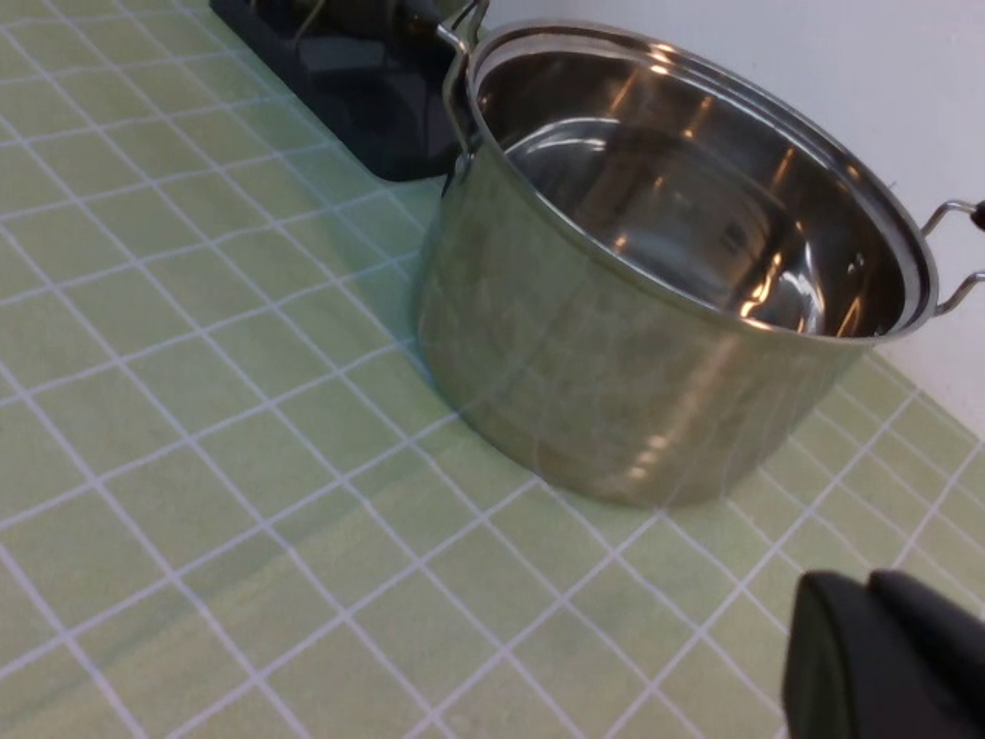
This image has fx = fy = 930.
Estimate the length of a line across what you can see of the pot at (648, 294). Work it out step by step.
True size ≈ 21.1 cm
Opposite edges: (434, 227), (915, 330)
Size in the image = √((915 - 434)² + (330 - 227)²) = 492 px
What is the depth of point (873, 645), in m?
0.095
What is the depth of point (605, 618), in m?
0.388
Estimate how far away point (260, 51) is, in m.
0.564
